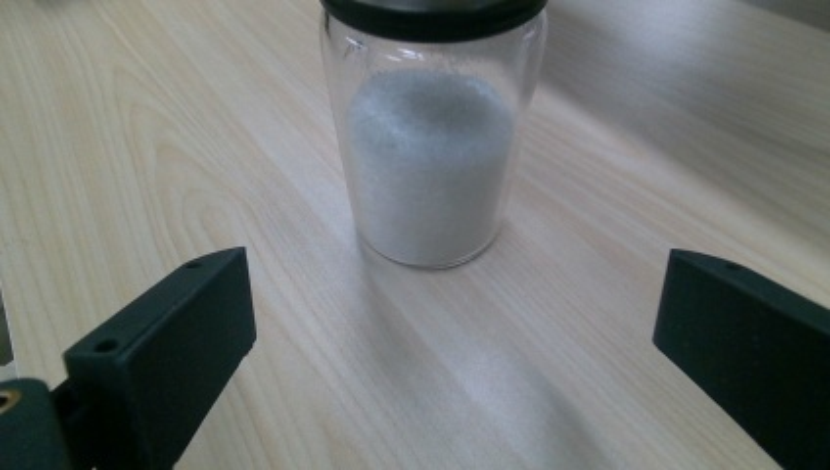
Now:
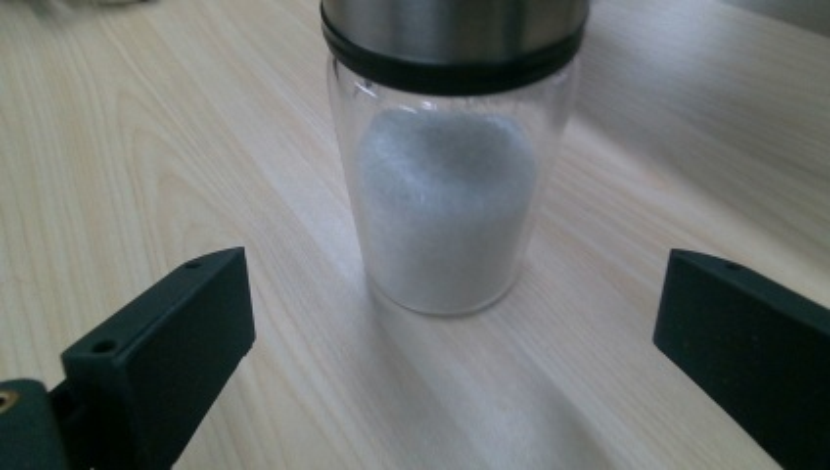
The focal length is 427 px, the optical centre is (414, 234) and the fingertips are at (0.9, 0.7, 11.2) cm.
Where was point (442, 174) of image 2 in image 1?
[425, 126]
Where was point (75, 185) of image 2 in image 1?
[75, 154]
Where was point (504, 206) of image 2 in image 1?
[483, 153]
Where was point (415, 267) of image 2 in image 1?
[402, 216]
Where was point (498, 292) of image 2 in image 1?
[479, 246]
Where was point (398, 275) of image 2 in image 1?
[386, 225]
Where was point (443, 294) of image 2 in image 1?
[428, 245]
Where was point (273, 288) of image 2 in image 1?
[269, 246]
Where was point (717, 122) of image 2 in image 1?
[688, 97]
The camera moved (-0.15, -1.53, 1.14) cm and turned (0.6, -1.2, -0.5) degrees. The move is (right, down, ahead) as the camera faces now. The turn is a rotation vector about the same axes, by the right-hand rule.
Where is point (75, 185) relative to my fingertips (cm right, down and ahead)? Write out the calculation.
Match in image 1: (75, 154)
Lens distortion: small
Corrected for the turn = (75, 154) rotated by (-0.6, 1.2, 0.5) degrees = (91, 157)
Parallax in y = 157 - 185 = -28 px
Pixels from centre = 157 - 234 = -77 px
Depth = (focal length · move down - pixels from centre · move ahead) / parallax = (427 · (-1.53) - (-77) · 1.14) / (-28) = (-653.31 - (-87.78)) / (-28) = -565.53 / (-28) = 20.2 cm
Right of the camera ≈ -16.2 cm
Down from the camera ≈ -2.4 cm
From the fingertips = (right, down, depth) - fingertips = (-16.2, -2.4, 20.2) - (0.9, 0.7, 11.2) = (-17.1, -3.1, 9.0) cm
Would closing now pinch that exact spot? no
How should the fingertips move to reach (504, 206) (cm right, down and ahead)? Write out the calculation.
Match in image 1: (483, 153)
Lens distortion: small
Corrected for the turn = (483, 153) rotated by (-0.6, 1.2, 0.5) degrees = (493, 158)
Parallax in y = 158 - 206 = -48 px
Pixels from centre = 158 - 234 = -76 px
Depth = (focal length · move down - pixels from centre · move ahead) / parallax = (427 · (-1.53) - (-76) · 1.14) / (-48) = (-653.31 - (-86.64)) / (-48) = -566.67 / (-48) = 11.8 cm
Right of the camera = (x - centre x) · depth / focal length = (504 - 414) · 11.8 / 427 = 2.5 cm
Down from the camera = (y - centre y) · depth / focal length = (206 - 234) · 11.8 / 427 = -0.8 cm
From the fingertips = (right, down, depth) - fingertips = (2.5, -0.8, 11.8) - (0.9, 0.7, 11.2) = (1.6, -1.5, 0.6) cm
Would closing now pinch that exact spot? maybe
